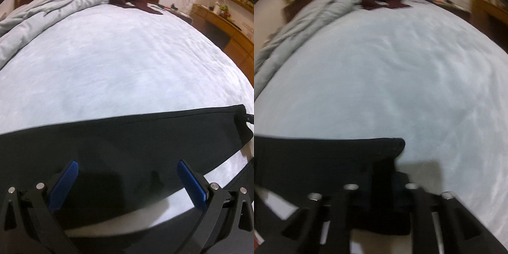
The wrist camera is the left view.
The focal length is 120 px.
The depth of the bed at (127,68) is 26 cm.
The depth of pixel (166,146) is 18 cm.
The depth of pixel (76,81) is 23 cm.
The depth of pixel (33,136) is 17 cm.
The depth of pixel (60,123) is 19 cm.
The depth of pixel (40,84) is 22 cm.
